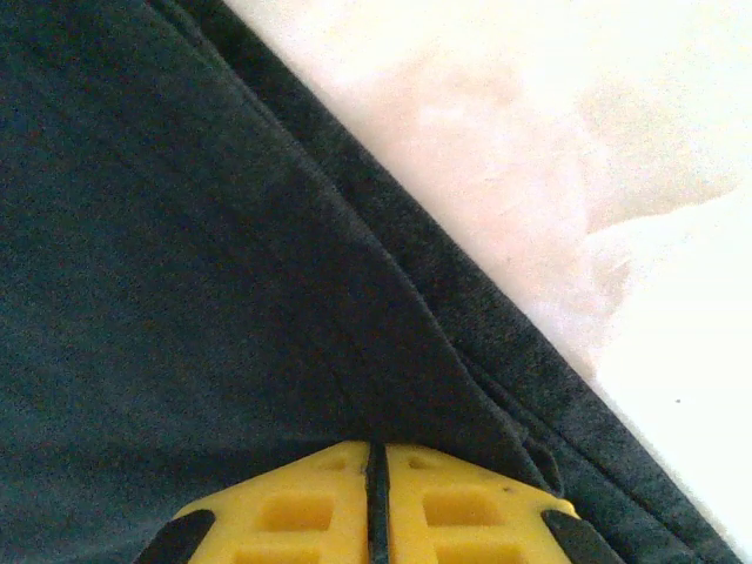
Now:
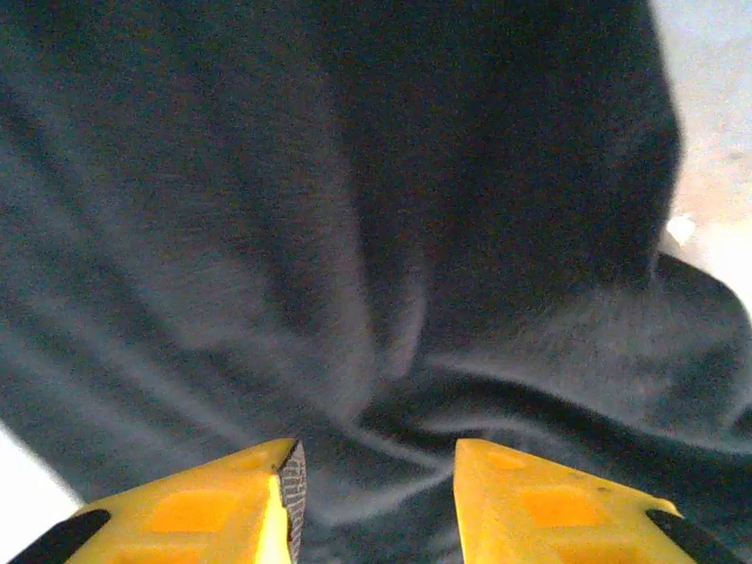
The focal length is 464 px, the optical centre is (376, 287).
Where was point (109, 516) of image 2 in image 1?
on the gripper
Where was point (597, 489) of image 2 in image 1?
on the gripper
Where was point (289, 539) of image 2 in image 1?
on the gripper
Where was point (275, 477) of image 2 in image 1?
on the gripper
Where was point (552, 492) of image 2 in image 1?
on the gripper
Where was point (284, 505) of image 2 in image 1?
on the gripper
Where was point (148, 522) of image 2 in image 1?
on the gripper
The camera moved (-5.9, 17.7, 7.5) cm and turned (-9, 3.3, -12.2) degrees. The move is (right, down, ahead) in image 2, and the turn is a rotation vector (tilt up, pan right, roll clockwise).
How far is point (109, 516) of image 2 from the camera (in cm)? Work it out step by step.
Match in image 1: it moves with the camera, so can't triangulate
Depth by eye ≈ 6.3 cm
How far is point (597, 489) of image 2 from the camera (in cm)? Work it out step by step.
Match in image 1: it moves with the camera, so can't triangulate
Depth by eye ≈ 6.8 cm
